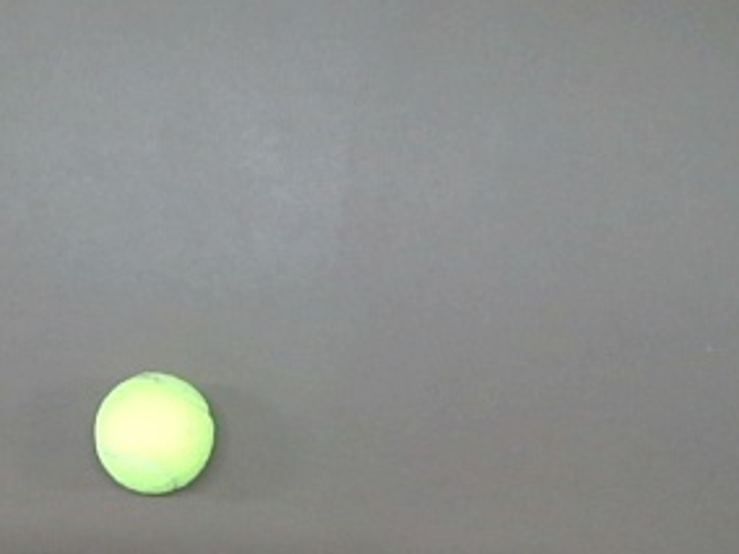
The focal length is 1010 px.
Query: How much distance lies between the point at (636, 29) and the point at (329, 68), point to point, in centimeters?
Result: 17.6 cm.
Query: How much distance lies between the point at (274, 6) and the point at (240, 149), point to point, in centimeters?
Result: 8.3 cm.
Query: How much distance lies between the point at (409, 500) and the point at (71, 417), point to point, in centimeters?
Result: 20.4 cm.
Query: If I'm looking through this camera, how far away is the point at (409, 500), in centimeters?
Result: 59.0 cm.
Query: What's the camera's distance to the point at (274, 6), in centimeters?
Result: 59.5 cm.
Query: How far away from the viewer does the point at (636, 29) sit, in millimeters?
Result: 621 mm.
